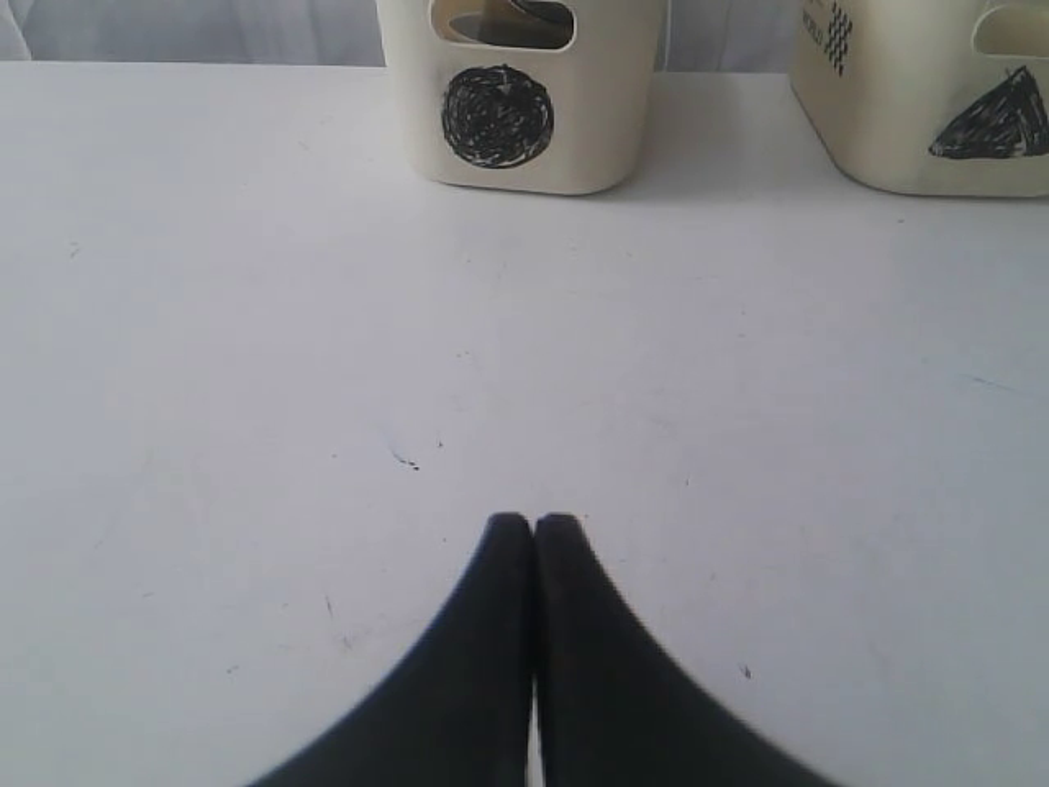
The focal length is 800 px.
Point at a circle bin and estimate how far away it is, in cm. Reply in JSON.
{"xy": [522, 94], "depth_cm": 45.2}
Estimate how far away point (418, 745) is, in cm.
6.4
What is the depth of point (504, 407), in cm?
35.5
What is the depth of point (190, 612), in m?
0.272
